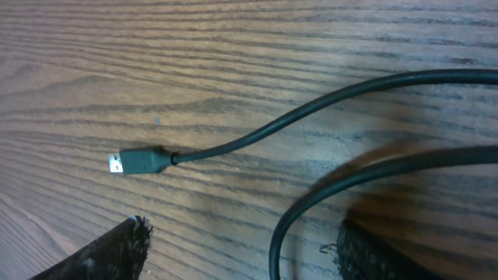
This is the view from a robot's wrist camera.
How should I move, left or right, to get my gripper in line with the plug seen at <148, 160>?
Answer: left
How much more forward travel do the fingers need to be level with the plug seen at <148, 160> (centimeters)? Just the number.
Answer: 5
